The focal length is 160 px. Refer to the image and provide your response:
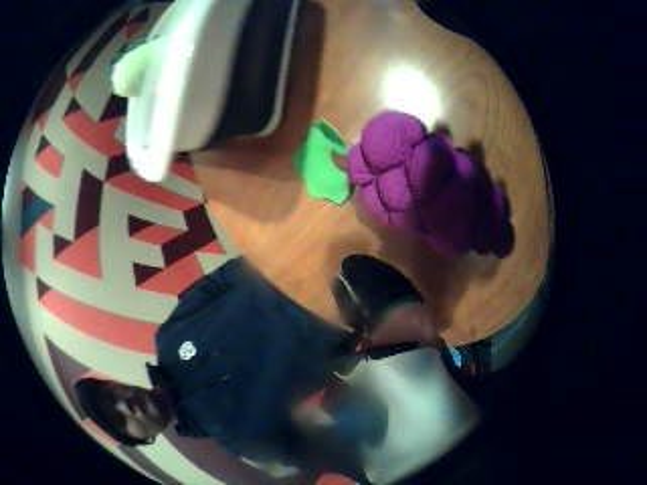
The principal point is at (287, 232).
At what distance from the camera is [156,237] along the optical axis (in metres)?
1.21

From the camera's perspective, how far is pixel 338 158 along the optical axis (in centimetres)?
11.9

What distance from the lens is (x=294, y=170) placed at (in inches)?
5.96

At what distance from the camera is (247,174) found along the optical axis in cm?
18.9

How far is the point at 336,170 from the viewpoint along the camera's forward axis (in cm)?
12.4

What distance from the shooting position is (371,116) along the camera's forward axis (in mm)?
96

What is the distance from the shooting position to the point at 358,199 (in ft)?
0.41

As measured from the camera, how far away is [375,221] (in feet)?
0.40
